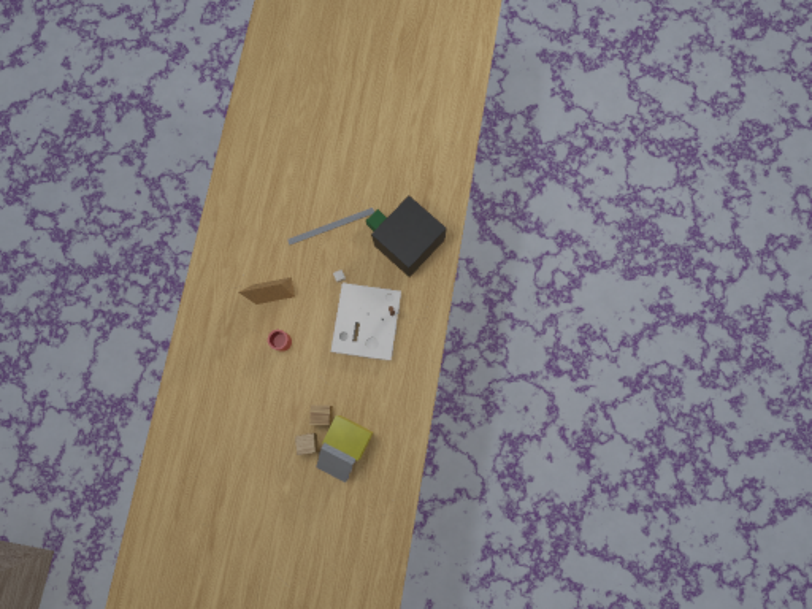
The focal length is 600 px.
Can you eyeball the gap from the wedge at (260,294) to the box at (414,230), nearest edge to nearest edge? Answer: 18.4 cm
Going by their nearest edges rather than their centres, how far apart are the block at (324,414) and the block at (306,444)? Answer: 1.6 cm
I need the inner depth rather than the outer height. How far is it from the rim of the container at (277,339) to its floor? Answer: 3.5 cm
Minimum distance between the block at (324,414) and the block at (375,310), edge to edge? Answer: 10.5 cm
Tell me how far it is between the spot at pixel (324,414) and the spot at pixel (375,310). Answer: 22.9 cm
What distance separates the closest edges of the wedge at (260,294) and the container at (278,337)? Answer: 6.7 cm
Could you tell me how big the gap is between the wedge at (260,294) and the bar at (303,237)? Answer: 6.8 cm
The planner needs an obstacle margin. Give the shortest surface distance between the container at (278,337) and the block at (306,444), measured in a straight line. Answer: 17.0 cm
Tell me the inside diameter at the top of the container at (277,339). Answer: 3.2 cm
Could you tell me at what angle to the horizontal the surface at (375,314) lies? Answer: 1 deg
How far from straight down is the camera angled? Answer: 10 deg
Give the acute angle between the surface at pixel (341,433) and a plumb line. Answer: 90 deg
